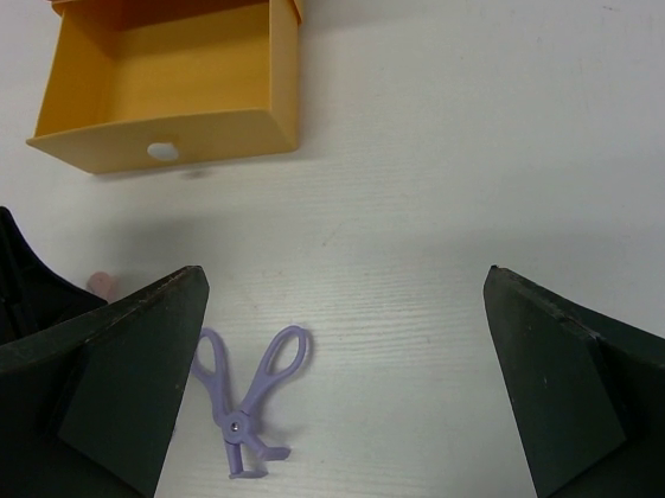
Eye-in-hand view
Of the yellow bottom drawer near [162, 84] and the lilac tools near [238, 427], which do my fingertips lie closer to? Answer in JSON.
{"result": "lilac tools"}

